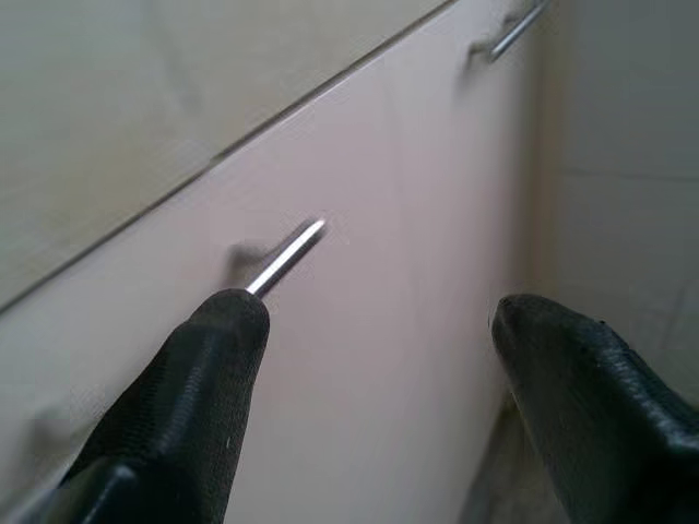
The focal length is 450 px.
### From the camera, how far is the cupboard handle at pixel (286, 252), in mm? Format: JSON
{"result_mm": 191}

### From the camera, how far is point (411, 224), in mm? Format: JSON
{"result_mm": 330}

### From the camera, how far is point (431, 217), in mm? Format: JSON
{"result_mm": 359}

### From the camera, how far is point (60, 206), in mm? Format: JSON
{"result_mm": 126}

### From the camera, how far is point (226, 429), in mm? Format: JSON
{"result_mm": 72}

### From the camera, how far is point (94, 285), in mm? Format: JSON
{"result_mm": 141}

